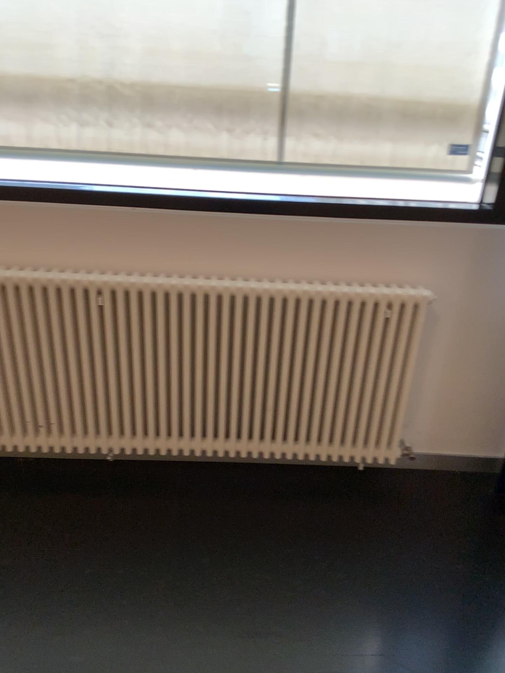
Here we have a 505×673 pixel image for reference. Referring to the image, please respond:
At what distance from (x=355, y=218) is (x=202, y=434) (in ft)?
3.35

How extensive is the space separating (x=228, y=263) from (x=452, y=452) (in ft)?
4.29

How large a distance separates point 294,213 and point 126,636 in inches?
56.3

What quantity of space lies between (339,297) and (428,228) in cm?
41

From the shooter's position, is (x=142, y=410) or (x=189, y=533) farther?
(x=142, y=410)

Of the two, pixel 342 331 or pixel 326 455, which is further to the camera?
pixel 326 455

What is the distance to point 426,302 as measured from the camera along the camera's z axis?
211 cm

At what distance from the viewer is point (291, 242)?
1.99 m

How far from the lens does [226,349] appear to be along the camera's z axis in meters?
2.12

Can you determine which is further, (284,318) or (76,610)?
(284,318)

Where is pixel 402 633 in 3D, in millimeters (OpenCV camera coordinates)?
(459, 925, 1694)

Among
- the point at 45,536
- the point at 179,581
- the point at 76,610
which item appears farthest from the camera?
the point at 45,536

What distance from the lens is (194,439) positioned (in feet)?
7.31

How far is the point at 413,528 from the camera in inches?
82.5

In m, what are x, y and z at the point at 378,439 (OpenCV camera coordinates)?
(0.53, 0.46, 2.34)

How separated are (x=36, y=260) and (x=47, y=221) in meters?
0.14

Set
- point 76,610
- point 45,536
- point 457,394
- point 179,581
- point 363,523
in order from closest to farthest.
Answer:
1. point 76,610
2. point 179,581
3. point 45,536
4. point 363,523
5. point 457,394

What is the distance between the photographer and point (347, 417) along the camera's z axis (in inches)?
88.9

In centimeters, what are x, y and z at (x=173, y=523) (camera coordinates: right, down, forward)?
(-29, 71, 204)

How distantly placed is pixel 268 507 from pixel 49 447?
0.89 meters

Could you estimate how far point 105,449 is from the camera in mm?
2225

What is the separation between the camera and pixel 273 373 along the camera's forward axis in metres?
2.16

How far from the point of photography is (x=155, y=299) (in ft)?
6.57
